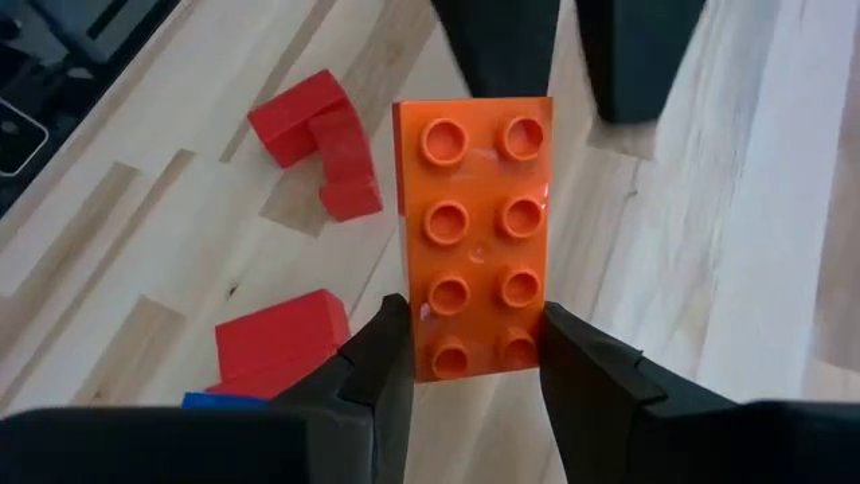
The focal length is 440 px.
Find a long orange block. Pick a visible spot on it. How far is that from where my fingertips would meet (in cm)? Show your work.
Where the fingertips would meet: pixel (479, 319), depth ~ 10.9 cm
Long orange block: pixel (473, 241), depth ~ 9.4 cm
Forward = object depth - fingertip depth = 9.4 - 10.9 = -1.5 cm
Right of the fingertips ~ -0.3 cm
Down from the fingertips ~ -1.9 cm
Total distance = sqrt(forward**2 + right**2 + down**2) = sqrt((-1.5)**2 + (-0.3)**2 + (-1.9)**2) = 2.4 cm
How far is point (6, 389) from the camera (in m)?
0.258
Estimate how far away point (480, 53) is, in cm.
11.1
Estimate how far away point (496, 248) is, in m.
0.095
